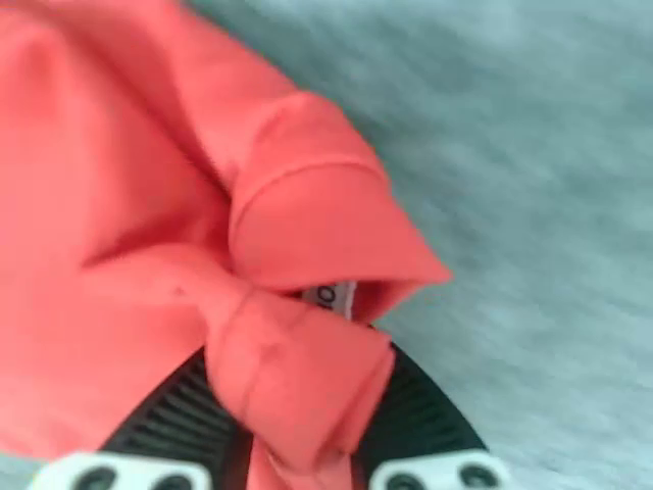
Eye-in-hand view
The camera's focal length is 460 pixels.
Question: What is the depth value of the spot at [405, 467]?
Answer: 7.6 centimeters.

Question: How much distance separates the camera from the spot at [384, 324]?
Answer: 14.6 centimeters.

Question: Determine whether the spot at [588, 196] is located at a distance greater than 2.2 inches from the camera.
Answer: Yep.

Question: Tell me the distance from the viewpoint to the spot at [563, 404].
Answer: 15.6 centimeters.

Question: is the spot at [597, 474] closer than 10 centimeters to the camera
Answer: Nope.

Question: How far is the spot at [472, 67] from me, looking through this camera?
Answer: 10.0 centimeters.

